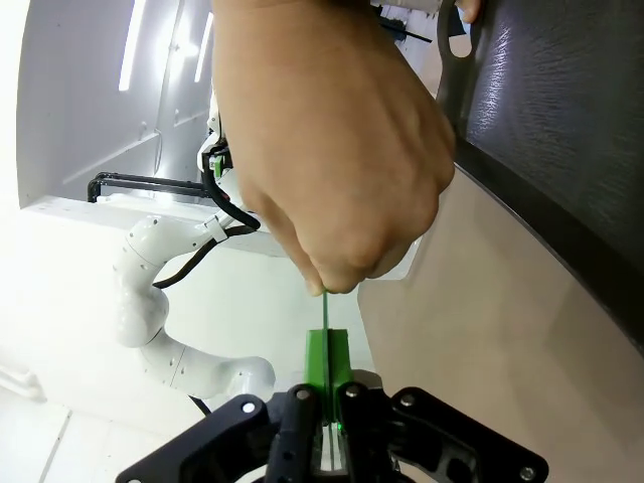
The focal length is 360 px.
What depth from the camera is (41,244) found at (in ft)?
5.53

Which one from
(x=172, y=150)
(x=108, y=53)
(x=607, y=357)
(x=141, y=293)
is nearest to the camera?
(x=607, y=357)

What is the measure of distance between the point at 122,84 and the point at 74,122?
78.7 cm

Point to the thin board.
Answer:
(325, 312)

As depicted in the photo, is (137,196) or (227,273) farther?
(137,196)

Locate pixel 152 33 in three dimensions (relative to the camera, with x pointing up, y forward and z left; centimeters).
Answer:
(208.9, 279.9, 164.4)

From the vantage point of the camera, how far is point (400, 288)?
23.90 inches

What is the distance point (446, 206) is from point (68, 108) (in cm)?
247.0

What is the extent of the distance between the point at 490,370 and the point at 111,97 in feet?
10.37

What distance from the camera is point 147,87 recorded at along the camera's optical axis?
3.13 metres

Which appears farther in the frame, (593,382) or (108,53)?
(108,53)

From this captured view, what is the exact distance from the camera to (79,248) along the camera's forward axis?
171.8 cm

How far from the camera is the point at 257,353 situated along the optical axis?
6.801 feet

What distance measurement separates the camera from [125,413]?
2414 millimetres

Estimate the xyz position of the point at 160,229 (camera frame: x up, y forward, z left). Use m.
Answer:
(0.041, 0.696, 0.333)

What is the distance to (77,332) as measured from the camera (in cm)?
199.2

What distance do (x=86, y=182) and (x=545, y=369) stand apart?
299.5 centimetres

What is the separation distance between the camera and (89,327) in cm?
197.6
